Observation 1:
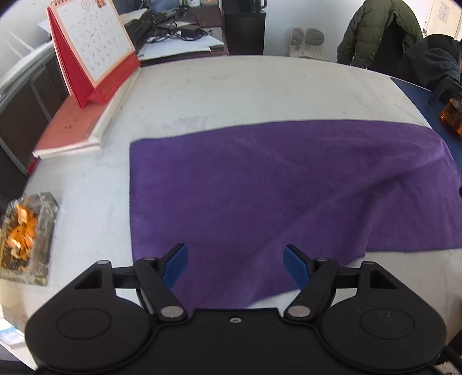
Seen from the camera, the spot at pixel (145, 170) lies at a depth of 27 cm.
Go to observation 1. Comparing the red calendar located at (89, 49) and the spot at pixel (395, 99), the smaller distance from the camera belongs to the red calendar located at (89, 49).
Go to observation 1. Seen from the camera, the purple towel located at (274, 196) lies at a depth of 25 cm.
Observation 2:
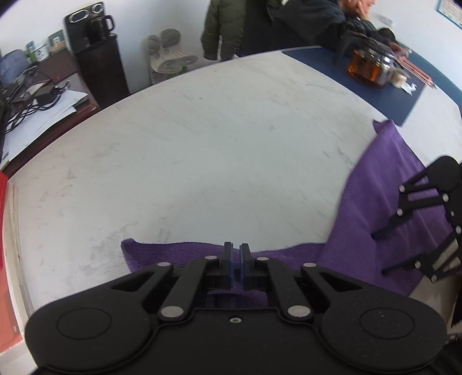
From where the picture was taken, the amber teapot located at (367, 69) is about 41 cm away.
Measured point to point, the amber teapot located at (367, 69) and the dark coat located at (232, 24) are 74 cm apart.
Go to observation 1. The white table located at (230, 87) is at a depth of 37 cm.
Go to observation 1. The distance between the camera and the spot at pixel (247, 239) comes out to 23 cm.
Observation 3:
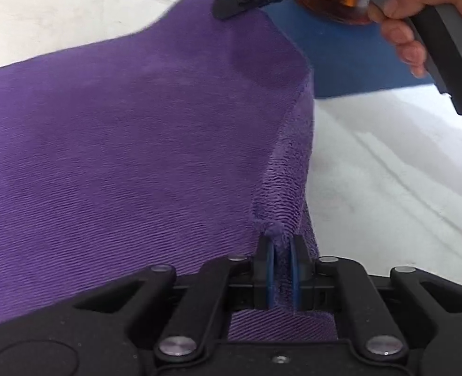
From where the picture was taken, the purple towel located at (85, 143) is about 23 cm away.
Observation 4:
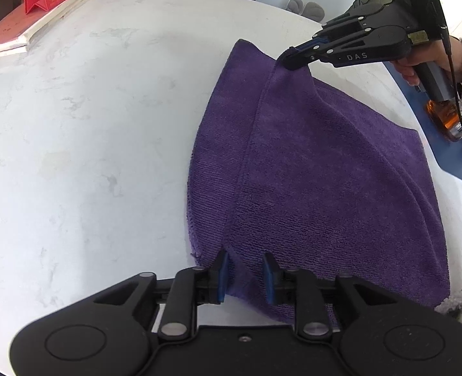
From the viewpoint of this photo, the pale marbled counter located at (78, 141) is 16 cm away.
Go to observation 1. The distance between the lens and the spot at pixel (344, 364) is 4 cm.
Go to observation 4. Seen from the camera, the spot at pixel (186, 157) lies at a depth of 17 cm.
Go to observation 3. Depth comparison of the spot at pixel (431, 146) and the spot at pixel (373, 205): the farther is the spot at pixel (431, 146).
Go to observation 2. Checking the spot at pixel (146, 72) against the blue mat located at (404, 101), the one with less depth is the blue mat located at (404, 101).
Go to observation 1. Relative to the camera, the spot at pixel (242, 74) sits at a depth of 40 cm.
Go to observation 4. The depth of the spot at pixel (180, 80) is 21 cm.
